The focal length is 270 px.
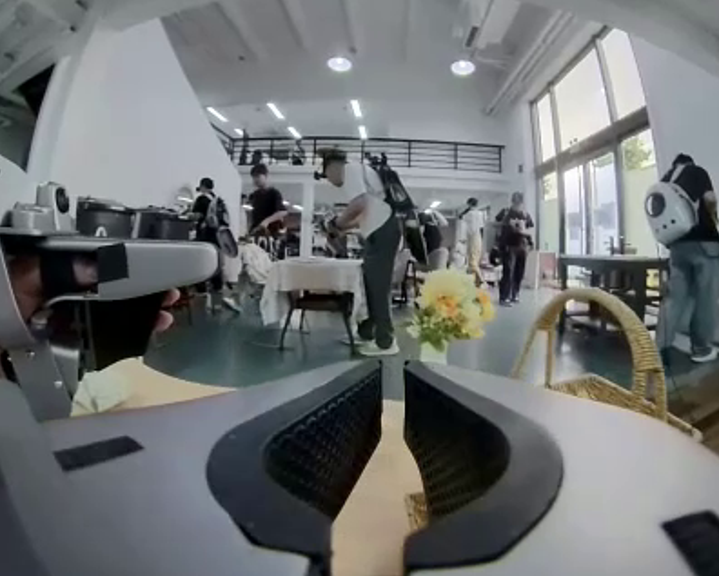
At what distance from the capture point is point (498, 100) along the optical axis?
15.728 feet

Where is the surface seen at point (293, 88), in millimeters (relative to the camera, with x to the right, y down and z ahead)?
(-1729, -4601, 5384)

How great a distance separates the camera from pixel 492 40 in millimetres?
3420

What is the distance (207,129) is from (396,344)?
4.189 metres

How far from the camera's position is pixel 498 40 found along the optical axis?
11.155 feet

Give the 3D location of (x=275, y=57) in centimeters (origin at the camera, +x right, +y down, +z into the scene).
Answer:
(-223.5, -531.9, 504.6)

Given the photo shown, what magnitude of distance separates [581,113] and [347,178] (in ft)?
14.775

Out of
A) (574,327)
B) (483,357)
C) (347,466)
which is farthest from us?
(574,327)

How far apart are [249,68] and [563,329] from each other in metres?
7.938

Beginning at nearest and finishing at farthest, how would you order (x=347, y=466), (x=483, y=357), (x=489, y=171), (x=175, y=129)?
1. (x=347, y=466)
2. (x=483, y=357)
3. (x=175, y=129)
4. (x=489, y=171)

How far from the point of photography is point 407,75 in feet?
16.797

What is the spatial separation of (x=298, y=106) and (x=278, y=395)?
24.206 ft

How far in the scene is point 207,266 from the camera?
6.97 inches

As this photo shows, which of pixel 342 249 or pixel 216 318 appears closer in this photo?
pixel 216 318

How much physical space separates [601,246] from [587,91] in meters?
2.652

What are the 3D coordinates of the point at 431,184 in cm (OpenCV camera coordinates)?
(164.2, -236.8, 586.9)

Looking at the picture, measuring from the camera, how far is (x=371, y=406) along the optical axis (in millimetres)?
110

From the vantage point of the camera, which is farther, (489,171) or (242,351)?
(489,171)

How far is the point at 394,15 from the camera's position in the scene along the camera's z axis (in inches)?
145.46

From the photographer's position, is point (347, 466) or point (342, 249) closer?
point (347, 466)

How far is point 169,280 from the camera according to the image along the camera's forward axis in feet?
0.514

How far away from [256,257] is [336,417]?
225.8 centimetres

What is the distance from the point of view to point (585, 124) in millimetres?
3068
